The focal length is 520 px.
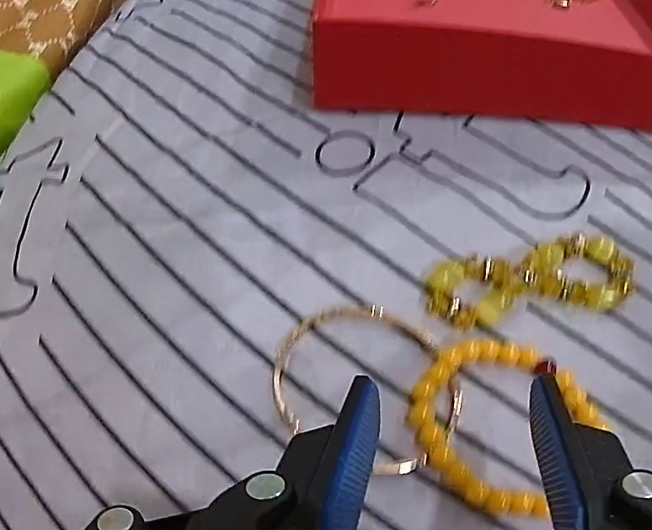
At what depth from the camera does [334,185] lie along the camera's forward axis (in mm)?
212

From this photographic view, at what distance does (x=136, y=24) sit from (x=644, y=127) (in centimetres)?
30.7

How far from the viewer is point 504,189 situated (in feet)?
0.688

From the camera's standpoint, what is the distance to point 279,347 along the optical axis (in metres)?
0.174

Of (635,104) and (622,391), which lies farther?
(635,104)

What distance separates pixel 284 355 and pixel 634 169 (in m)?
0.184

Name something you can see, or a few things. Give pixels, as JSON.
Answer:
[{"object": "thin gold bangle", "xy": [279, 375]}, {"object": "yellow bead bracelet", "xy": [494, 430]}]

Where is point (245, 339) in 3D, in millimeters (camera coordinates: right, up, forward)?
(-28, -25, 176)

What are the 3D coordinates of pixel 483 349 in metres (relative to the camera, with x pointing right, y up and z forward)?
(0.052, -0.028, 0.165)

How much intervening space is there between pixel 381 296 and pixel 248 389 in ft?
0.188

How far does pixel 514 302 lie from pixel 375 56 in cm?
11.8

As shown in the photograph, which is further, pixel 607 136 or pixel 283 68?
pixel 283 68

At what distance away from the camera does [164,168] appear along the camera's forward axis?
220 millimetres

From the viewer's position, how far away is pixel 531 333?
0.567 feet

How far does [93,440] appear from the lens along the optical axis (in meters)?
0.155

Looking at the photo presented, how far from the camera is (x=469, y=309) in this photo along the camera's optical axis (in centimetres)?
17.6

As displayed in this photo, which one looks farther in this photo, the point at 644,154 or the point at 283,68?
the point at 283,68

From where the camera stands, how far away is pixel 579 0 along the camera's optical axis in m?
0.317
